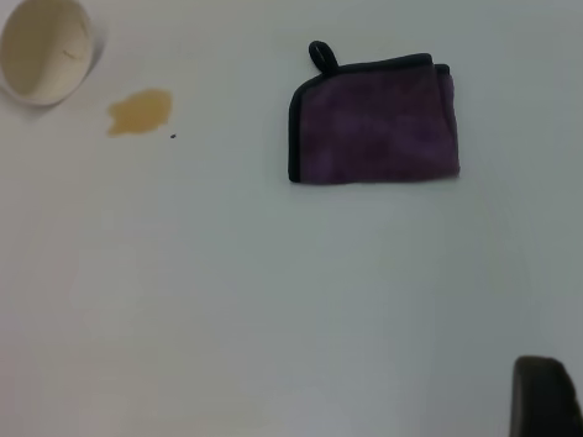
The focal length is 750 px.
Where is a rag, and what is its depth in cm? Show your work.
Location: (373, 120)
Opposite edges: (289, 112), (455, 112)
Apparent span = 455 − 289 = 166 px
Real span ≈ 12.9 cm
Distance = focal length × real span ÷ apparent span = 750 × 12.9 ÷ 166 = 58.3 cm
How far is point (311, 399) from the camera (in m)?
0.471
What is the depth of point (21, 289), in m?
0.513
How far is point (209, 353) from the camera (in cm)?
48.7
